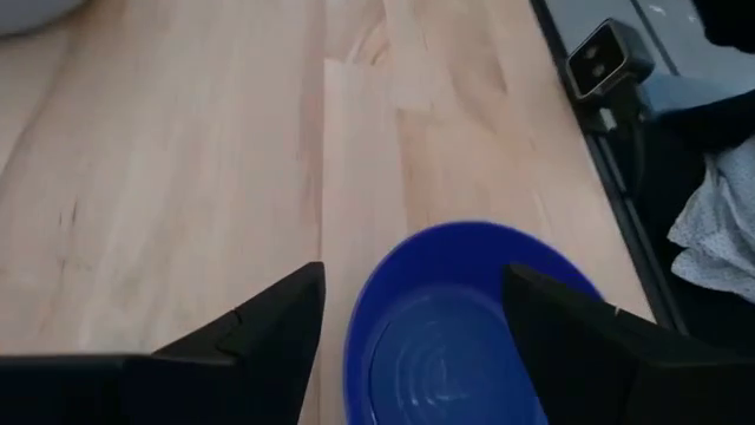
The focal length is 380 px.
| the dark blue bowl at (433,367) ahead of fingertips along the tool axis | 0.052 metres. |
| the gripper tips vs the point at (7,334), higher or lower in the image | Higher. |
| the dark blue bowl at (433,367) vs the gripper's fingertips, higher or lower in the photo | Lower. |
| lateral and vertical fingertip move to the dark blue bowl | Right 0.015 metres and down 0.077 metres. |
